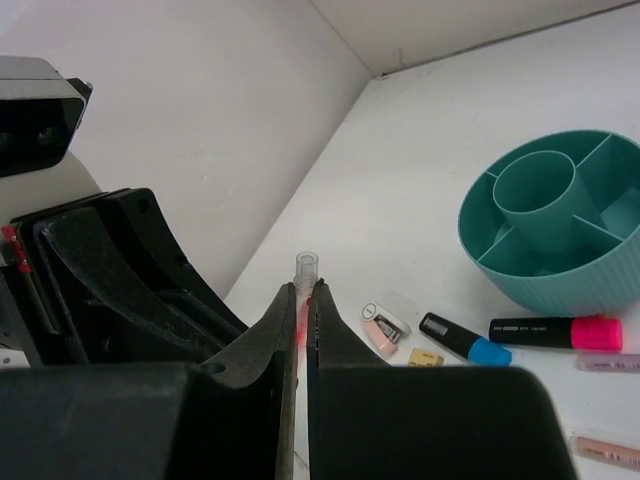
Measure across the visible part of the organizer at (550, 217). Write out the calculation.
Real size ≈ 15.8 cm
Edges: (549, 136), (549, 314)
Size in pixels = 314 - 136 = 178 px
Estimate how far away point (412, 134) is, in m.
0.682
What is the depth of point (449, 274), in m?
0.462
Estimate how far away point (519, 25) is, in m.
0.643
